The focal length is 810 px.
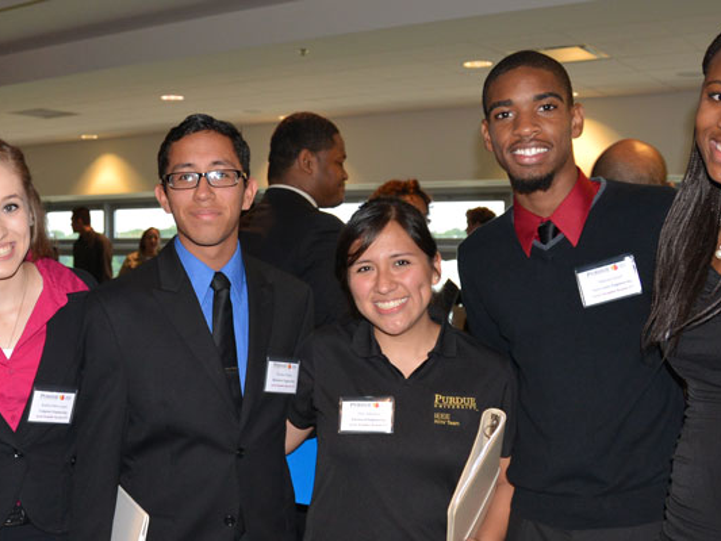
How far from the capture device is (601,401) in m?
1.82

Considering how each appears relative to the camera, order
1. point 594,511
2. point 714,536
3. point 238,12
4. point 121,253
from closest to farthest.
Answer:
point 714,536 < point 594,511 < point 238,12 < point 121,253

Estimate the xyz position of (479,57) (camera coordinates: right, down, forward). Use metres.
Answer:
(0.99, -1.78, 6.75)

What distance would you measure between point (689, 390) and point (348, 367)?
31.3 inches

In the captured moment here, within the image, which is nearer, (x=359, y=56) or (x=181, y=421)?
(x=181, y=421)

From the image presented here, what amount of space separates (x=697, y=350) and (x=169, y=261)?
1243 mm

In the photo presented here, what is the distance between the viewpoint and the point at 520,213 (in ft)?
6.76

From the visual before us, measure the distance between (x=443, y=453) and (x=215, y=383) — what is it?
56 centimetres

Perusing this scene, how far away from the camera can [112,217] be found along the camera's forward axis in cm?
1354

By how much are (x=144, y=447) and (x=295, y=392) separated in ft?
1.26

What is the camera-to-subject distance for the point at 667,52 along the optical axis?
255 inches

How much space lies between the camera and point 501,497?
77.1 inches

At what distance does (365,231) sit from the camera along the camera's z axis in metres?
2.05

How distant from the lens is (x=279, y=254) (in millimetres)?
3147

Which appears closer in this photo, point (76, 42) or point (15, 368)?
point (15, 368)

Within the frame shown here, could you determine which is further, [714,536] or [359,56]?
[359,56]

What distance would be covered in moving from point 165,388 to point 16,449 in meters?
0.38

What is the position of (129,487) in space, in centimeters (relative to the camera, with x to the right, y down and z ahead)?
(-54, 51, 190)

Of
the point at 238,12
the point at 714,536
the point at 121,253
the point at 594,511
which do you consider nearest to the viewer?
the point at 714,536

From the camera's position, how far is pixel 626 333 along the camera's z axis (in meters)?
1.84

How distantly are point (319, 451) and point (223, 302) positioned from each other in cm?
44

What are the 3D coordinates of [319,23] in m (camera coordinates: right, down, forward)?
(-0.30, -1.86, 6.11)

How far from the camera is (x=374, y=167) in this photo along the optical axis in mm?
9936
